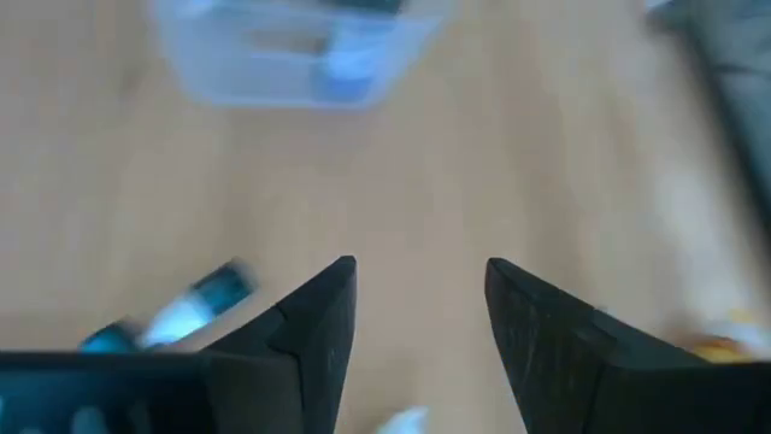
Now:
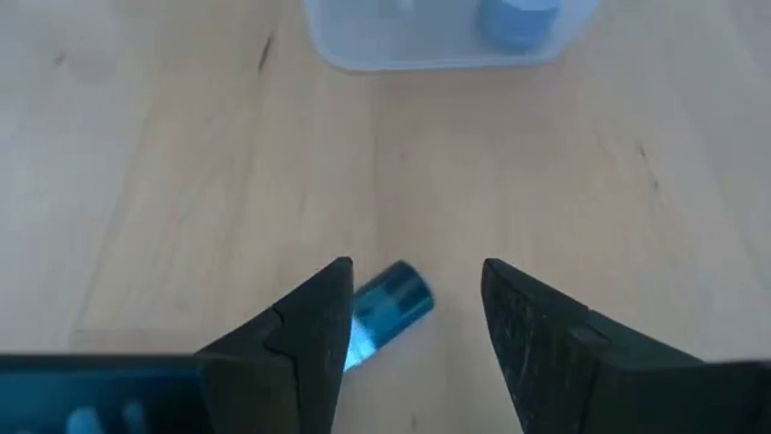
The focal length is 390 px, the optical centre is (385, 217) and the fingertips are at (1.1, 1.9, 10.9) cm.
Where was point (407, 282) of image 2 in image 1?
[231, 278]
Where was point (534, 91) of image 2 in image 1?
[351, 133]
